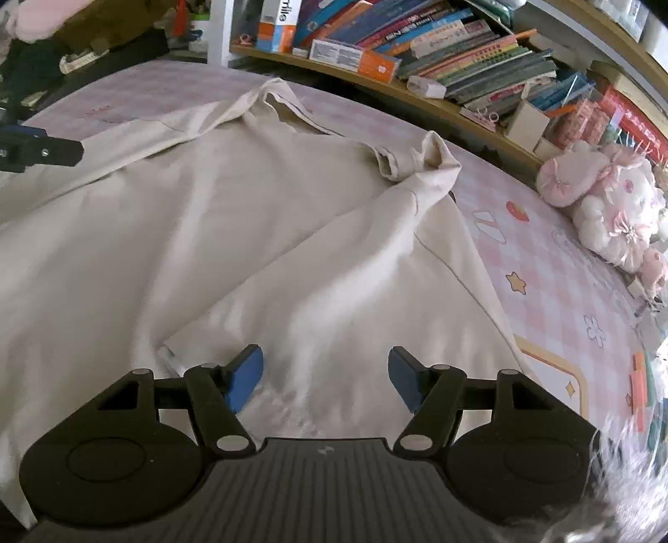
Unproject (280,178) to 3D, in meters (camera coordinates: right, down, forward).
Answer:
(-0.040, -0.089, 0.265)

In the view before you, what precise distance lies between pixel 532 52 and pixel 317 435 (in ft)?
1.913

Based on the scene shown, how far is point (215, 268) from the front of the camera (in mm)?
195

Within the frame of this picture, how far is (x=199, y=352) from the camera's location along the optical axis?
160 mm

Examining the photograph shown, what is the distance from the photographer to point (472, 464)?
0.047m

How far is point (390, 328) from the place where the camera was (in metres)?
0.194

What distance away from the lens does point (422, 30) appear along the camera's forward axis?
1.212ft

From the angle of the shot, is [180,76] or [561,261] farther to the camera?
[180,76]

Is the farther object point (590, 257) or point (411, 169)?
point (590, 257)

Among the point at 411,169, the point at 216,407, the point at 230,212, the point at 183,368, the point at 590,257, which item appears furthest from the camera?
the point at 590,257

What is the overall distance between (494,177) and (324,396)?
38.1 centimetres

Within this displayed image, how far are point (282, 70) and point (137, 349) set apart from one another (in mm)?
564

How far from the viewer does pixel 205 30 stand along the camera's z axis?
1.529 ft

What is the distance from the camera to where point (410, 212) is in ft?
0.771

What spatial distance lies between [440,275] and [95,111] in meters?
0.493

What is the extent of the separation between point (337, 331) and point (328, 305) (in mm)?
19

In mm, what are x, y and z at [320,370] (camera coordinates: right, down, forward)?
(-2, 51, 168)

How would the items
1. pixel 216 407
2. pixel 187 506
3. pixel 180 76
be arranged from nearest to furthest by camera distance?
1. pixel 187 506
2. pixel 216 407
3. pixel 180 76

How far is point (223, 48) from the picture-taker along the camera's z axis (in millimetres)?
440

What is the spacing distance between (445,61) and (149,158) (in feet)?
1.528

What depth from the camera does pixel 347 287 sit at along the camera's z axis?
205 millimetres

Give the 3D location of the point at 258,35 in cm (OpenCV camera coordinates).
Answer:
(-11.5, -42.3, 41.3)
